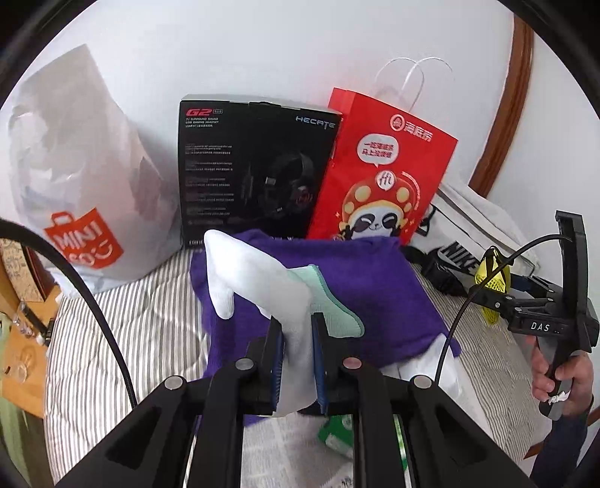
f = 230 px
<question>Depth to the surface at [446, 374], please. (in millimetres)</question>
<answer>About 232 millimetres.</answer>
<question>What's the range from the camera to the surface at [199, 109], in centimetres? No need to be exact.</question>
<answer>About 22 centimetres.</answer>
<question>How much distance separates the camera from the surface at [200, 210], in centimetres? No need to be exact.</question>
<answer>About 33 centimetres.</answer>
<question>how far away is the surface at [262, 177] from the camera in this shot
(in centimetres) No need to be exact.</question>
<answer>About 31 centimetres.</answer>
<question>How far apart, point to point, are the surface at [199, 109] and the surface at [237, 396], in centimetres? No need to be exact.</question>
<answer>About 29 centimetres.</answer>
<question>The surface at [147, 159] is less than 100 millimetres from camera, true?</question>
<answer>No.</answer>
